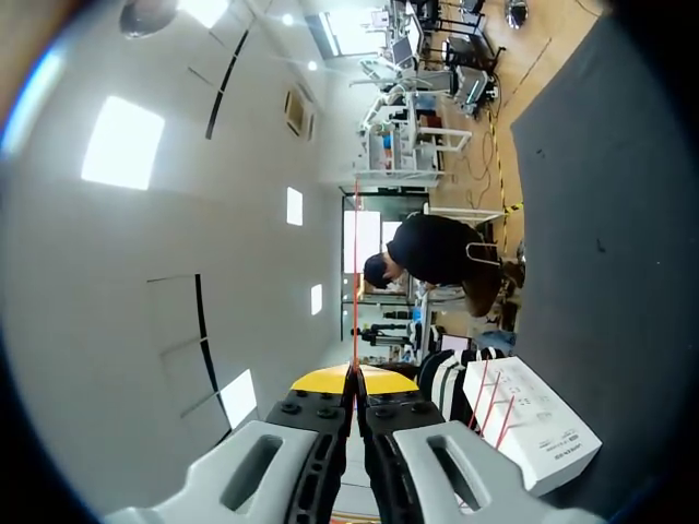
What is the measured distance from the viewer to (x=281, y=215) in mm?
3205

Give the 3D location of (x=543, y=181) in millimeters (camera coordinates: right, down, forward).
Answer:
(309, -141, 264)

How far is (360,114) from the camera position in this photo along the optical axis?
4.181 m

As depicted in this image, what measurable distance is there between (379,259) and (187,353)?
176.7cm

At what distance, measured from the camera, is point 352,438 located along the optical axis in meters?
2.590

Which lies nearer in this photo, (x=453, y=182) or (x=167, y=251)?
(x=167, y=251)

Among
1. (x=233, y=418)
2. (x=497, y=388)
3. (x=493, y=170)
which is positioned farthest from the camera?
(x=233, y=418)

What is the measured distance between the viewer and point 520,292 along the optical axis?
4.733 ft

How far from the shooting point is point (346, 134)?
429.7cm

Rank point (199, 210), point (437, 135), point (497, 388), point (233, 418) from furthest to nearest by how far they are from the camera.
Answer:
point (437, 135) → point (233, 418) → point (199, 210) → point (497, 388)

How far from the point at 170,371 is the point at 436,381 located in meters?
1.894

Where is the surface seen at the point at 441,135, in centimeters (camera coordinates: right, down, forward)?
(159.7, -243.1, 354.7)

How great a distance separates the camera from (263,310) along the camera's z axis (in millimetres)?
2820

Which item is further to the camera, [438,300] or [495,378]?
[438,300]

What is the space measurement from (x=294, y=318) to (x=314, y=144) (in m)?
3.375

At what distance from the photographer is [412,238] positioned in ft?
3.983

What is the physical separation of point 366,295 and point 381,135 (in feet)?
12.785

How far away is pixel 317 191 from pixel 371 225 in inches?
109.68

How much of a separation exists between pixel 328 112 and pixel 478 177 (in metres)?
3.748

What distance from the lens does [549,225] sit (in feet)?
0.861

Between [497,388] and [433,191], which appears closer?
[497,388]

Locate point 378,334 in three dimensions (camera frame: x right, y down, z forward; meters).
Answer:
(0.423, 1.234, 4.093)

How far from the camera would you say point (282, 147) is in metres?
2.991
